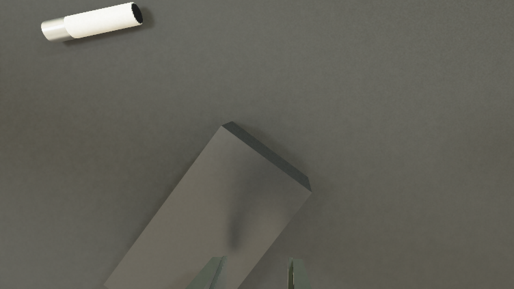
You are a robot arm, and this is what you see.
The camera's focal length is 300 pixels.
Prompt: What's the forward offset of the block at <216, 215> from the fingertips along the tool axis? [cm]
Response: The forward distance from the fingertips along the gripper's pointing direction to the block at <216, 215> is 1.4 centimetres.

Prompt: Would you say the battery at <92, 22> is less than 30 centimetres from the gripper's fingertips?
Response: yep

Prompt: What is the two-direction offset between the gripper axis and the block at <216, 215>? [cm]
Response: The planar move that aligns the end effector with the block at <216, 215> is 2.0 centimetres left and 1.9 centimetres up.

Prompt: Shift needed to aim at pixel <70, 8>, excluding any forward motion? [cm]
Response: The planar move that aligns the end effector with pixel <70, 8> is 9.7 centimetres left and 11.6 centimetres up.

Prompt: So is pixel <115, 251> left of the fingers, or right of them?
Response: Aligning the TCP with pixel <115, 251> requires a shift to the left.

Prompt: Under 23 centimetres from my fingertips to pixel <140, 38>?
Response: yep

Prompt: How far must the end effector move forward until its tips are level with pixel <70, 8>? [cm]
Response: In the gripper's forward direction, the gap from the tips to pixel <70, 8> measures 3.8 centimetres.

